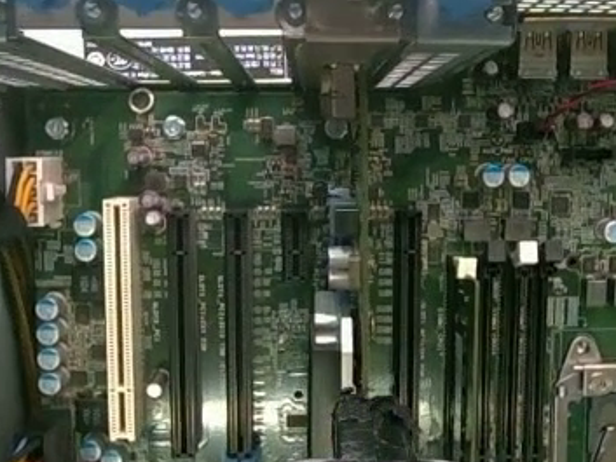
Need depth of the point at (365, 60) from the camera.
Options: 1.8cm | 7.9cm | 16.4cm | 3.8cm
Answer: 16.4cm
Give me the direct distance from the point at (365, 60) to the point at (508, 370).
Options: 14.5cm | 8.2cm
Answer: 14.5cm
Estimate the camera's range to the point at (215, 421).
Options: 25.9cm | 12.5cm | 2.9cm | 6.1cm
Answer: 25.9cm
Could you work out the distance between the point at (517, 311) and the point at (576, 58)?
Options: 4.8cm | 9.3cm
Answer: 9.3cm
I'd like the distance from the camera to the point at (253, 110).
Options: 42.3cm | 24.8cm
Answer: 24.8cm
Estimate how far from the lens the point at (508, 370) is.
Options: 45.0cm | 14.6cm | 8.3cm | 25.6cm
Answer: 25.6cm
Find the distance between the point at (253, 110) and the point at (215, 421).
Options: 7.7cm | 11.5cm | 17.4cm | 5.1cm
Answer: 11.5cm
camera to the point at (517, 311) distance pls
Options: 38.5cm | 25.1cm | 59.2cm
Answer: 25.1cm
